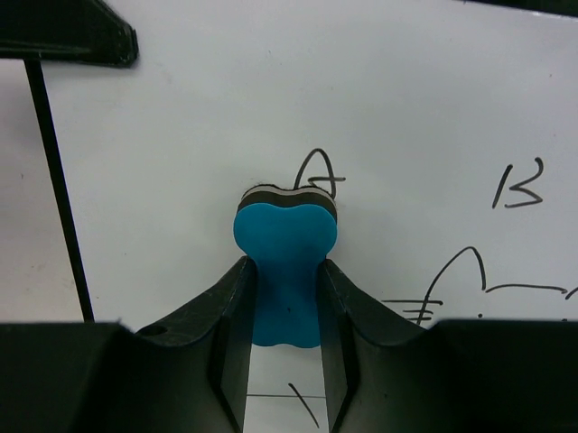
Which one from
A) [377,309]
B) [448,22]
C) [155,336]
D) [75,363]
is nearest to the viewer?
[75,363]

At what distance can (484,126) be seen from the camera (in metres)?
0.125

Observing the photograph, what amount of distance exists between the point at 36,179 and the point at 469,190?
1.066 feet

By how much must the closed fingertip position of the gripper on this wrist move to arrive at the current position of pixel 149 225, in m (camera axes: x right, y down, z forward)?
(-0.057, -0.014, 0.006)

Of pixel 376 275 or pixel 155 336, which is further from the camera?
pixel 376 275

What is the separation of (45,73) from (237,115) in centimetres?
7.0

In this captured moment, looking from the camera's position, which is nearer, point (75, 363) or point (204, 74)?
point (75, 363)

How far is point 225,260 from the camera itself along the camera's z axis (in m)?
0.162

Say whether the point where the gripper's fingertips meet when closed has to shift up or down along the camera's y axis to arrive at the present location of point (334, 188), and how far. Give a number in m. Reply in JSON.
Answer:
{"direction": "up", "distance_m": 0.029}

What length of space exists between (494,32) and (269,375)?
0.619 ft

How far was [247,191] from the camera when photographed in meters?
0.144

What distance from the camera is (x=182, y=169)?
141 millimetres

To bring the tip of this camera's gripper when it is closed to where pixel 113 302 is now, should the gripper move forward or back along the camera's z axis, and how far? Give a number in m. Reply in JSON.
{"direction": "forward", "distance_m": 0.031}

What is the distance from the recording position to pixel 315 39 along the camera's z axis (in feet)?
0.378

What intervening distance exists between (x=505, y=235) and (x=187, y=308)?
0.418 ft

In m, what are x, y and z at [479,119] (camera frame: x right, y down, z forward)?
(0.068, -0.034, 0.124)

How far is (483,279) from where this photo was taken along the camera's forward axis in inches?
6.08

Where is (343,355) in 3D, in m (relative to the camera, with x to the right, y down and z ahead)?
(0.010, 0.026, 0.065)

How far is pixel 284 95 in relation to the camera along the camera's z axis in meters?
0.124

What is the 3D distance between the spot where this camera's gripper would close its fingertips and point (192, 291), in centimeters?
5.2

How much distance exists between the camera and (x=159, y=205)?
15.0 cm

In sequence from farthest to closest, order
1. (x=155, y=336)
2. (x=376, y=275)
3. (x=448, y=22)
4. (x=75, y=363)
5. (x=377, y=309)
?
(x=376, y=275)
(x=448, y=22)
(x=377, y=309)
(x=155, y=336)
(x=75, y=363)

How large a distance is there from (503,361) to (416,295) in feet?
0.450

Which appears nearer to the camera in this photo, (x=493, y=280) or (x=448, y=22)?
(x=448, y=22)

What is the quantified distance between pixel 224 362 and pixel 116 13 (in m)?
0.111

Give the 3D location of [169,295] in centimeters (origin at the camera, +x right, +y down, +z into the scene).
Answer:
(-5.8, 4.0, 17.5)

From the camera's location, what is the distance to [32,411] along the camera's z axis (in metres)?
0.029
